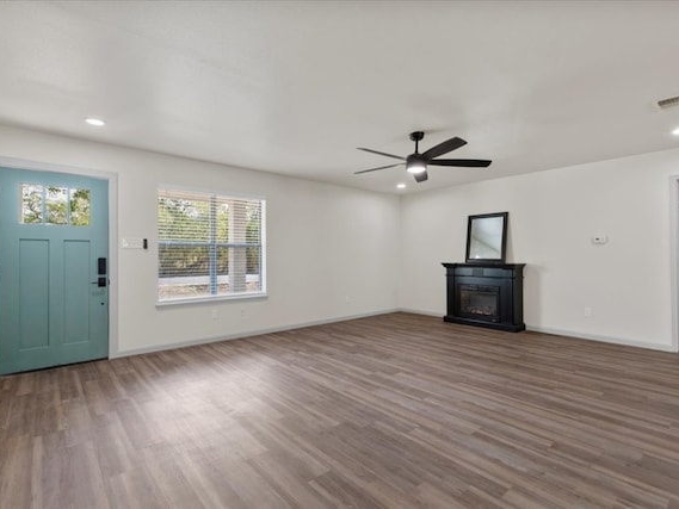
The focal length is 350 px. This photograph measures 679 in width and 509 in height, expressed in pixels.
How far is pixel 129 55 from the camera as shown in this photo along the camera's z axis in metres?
2.37

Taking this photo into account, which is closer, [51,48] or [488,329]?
[51,48]

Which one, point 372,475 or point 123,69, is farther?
point 123,69

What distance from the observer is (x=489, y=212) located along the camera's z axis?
6.38 metres

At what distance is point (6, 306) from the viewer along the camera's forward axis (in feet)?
12.0

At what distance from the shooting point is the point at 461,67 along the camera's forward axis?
8.41 feet

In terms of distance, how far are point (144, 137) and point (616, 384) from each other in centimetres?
555

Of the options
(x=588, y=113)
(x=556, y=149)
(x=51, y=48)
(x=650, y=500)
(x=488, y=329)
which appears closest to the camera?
(x=650, y=500)

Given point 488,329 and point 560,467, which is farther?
point 488,329

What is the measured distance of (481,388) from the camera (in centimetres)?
330

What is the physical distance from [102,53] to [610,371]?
211 inches

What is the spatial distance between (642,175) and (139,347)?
23.0 feet

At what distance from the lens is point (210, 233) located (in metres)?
5.18

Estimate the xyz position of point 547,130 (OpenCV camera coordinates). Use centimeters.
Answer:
(226, -135, 386)

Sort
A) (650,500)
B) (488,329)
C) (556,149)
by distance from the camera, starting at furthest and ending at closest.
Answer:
(488,329) > (556,149) > (650,500)

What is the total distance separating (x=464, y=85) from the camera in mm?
2831

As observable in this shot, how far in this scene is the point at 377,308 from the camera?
294 inches

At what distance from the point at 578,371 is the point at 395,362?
75.4 inches

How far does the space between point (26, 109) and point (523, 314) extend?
22.7 ft

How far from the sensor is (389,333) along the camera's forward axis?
18.7 ft

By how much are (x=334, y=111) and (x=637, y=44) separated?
2228 millimetres

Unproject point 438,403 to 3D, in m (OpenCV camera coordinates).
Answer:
(0.83, 1.25, 2.97)

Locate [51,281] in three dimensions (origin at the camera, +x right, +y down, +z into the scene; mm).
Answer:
(-3207, 307, 3908)
